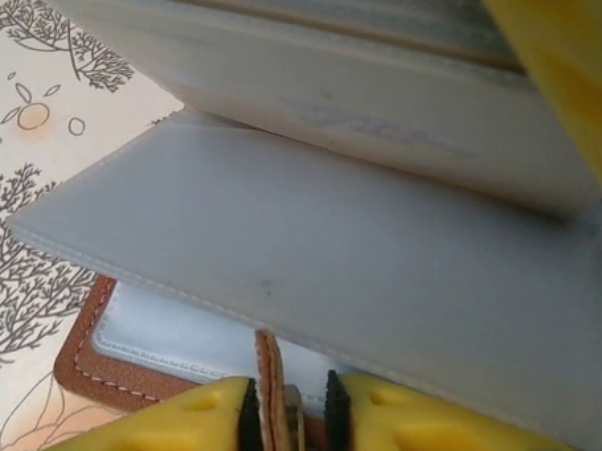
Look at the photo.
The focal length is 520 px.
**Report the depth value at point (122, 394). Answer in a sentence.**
The depth of point (122, 394) is 10.2 cm.

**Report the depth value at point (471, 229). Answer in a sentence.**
The depth of point (471, 229) is 9.8 cm.

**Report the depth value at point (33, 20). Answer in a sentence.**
The depth of point (33, 20) is 15.6 cm.

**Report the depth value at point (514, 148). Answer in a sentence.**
The depth of point (514, 148) is 7.6 cm.

